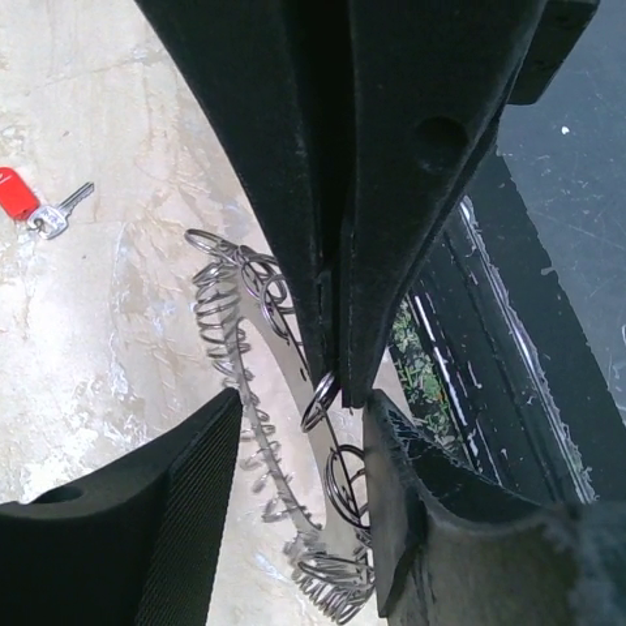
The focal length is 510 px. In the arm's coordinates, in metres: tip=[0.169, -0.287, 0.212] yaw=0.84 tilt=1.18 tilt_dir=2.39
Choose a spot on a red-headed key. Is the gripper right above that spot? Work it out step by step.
Red-headed key: pixel (5, 183)
Where the gripper would land: (301, 402)
Error right in the image ≈ -0.220 m
Error up in the image ≈ 0.191 m
Image right, in the arm's axes = (cos(yaw), sin(yaw)) = (cos(0.84), sin(0.84)) = (0.667, 0.745)
Image up, in the arm's axes = (-sin(yaw), cos(yaw)) = (-0.745, 0.667)
Move = error right × image right + error up × image up = -0.220 × (0.667, 0.745) + 0.191 × (-0.745, 0.667) = (-0.289, -0.037) m
Target = tip + move = (0.169, -0.287) + (-0.289, -0.037) = (-0.120, -0.324) m
Distance to move = √((-0.289)² + (-0.037)²) = 0.291 m
Lined up (within 0.02 m)? 0.291 ≥ 0.02, so no
